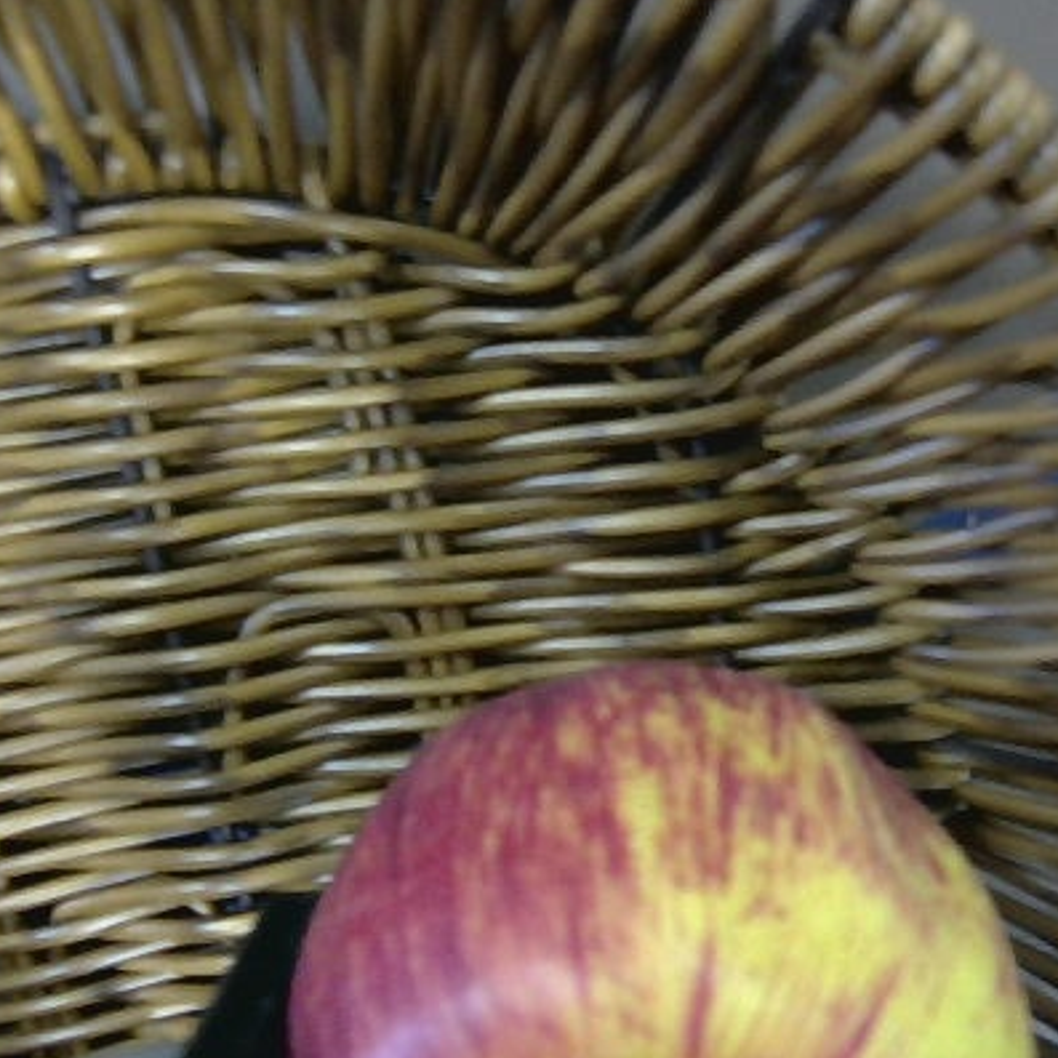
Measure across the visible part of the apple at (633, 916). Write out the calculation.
Physical span ≈ 6.6 cm
Edges: (313, 916), (998, 916)
Span in pixels = 998 - 313 = 685 px
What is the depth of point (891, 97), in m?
0.132
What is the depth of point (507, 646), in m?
0.179
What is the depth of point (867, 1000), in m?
0.105
